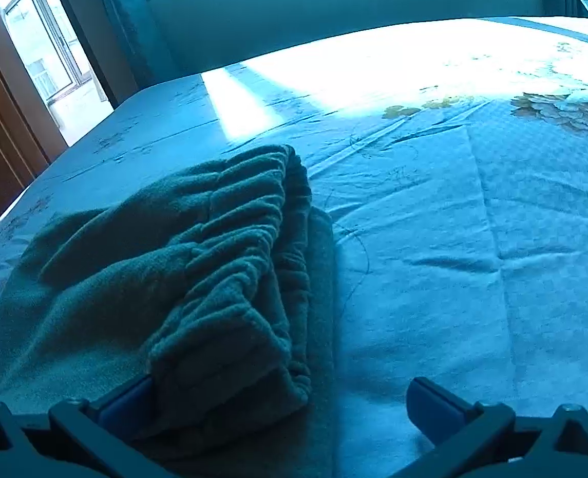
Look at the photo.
- Which sits further from the lens, pixel (358,34) or pixel (423,313)?
- Pixel (358,34).
- Tell me the distance from the viewpoint to pixel (90,81).
- ~131in.
- Which sits closer to the camera, pixel (411,33) or pixel (89,112), in this frame?
- Pixel (411,33).
- What distance separates pixel (137,83) from the camera?
- ~58in.
